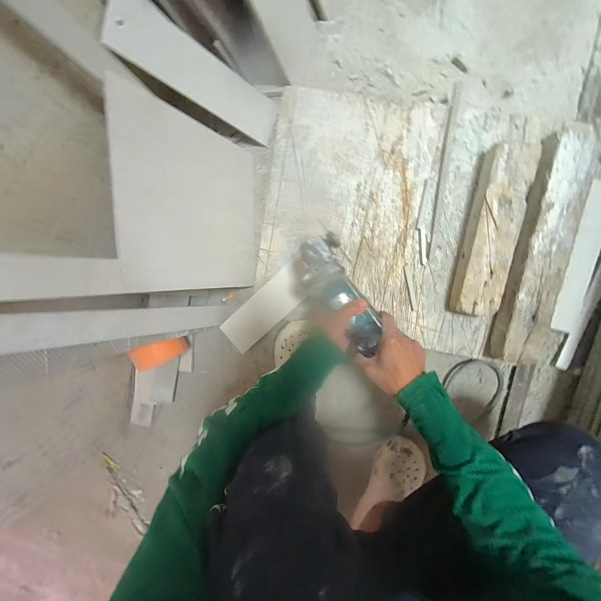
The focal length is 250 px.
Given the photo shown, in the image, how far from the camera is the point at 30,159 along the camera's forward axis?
0.346 m

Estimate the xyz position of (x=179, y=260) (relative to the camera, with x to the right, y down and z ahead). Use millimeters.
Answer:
(-219, -72, 460)

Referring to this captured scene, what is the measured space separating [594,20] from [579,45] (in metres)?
0.047

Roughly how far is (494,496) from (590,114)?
721 millimetres

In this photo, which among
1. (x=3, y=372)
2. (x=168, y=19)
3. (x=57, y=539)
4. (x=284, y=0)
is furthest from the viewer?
(x=57, y=539)

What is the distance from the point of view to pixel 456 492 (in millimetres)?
325

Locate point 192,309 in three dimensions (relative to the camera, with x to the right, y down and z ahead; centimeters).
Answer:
(-23.1, 1.9, 54.7)

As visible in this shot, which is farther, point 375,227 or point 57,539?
point 57,539

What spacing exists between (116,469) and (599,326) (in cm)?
117.0

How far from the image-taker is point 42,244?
15.02 inches

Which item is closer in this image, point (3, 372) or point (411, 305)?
point (3, 372)

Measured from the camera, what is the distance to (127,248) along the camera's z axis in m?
0.369

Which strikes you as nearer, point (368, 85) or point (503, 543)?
point (503, 543)

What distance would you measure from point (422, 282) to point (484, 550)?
41.4 centimetres

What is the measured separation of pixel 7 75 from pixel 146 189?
0.587ft

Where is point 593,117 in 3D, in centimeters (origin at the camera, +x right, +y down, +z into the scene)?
(57.9, -36.1, 50.4)

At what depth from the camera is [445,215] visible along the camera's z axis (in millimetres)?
521

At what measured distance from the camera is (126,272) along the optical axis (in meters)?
0.367

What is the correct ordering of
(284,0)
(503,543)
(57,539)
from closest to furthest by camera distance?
(503,543)
(284,0)
(57,539)

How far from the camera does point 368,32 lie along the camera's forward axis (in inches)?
21.36

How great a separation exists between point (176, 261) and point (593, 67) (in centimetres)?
88.7

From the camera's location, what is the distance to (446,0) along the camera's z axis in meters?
0.526

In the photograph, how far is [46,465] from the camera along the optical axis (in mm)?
477
